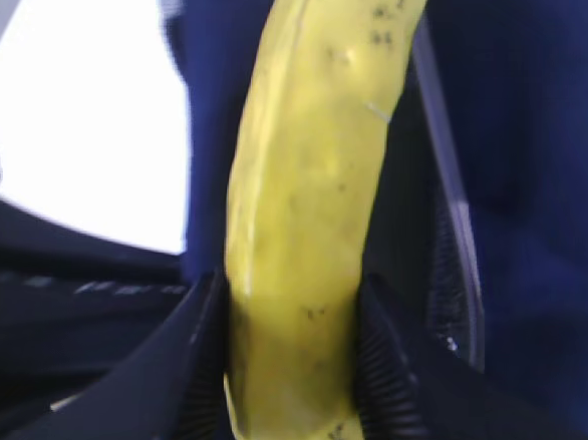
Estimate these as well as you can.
The z-distance from the camera to the banana at (x=312, y=182) is 9.7 centimeters.
The distance from the camera to pixel (x=313, y=247) comes out to 9.8 centimeters.
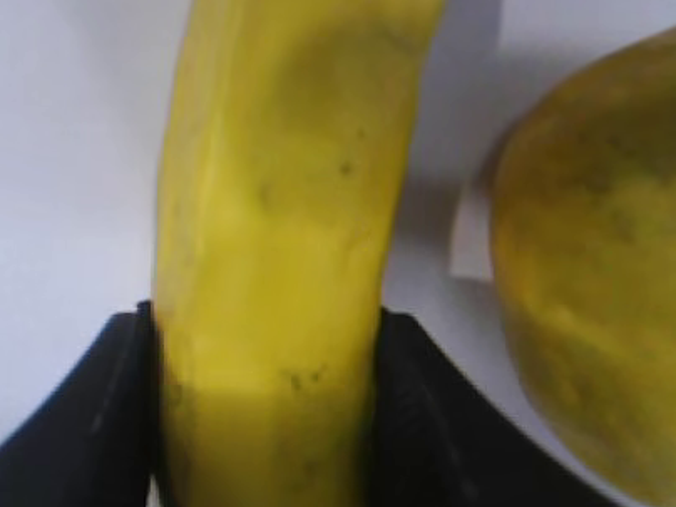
The z-distance from the camera to pixel (x=566, y=384) is 12.2 centimeters.
The distance from the camera to the banana at (x=300, y=143) comes out to 9.3 centimeters.
